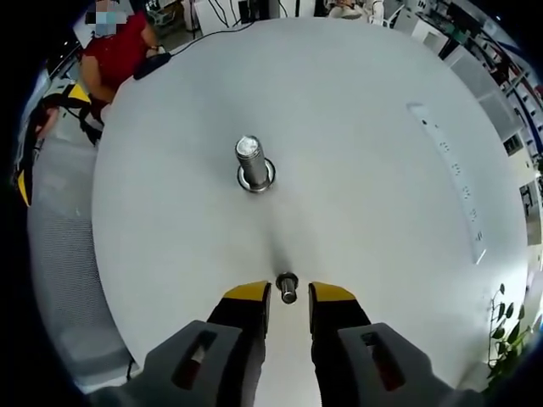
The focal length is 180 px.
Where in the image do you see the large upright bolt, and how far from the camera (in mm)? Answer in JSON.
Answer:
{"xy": [254, 164], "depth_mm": 128}

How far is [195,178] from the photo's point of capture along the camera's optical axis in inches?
7.28

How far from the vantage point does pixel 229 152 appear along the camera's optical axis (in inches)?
7.53

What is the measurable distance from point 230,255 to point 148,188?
5.47 inches

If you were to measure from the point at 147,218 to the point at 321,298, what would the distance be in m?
0.208

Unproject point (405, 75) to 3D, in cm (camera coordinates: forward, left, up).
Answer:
(24.1, -27.1, 28.3)

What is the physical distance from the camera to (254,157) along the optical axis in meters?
0.119

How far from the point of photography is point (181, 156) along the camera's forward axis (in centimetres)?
19.2

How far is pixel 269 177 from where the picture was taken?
167mm

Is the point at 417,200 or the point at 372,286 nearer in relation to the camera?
the point at 372,286

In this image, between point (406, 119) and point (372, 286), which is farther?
point (406, 119)

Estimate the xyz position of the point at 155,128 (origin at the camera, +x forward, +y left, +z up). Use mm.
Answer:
(206, 189, 118)

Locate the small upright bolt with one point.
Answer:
(288, 286)

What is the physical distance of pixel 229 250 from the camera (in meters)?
0.167

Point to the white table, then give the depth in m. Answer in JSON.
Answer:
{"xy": [356, 127], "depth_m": 0.199}

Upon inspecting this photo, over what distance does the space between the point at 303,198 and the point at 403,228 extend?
121mm

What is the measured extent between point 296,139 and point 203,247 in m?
0.154

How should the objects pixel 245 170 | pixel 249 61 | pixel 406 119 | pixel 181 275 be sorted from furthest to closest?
pixel 249 61 → pixel 406 119 → pixel 181 275 → pixel 245 170

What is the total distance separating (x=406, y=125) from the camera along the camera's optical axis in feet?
0.666

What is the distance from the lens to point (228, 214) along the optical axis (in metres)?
0.175
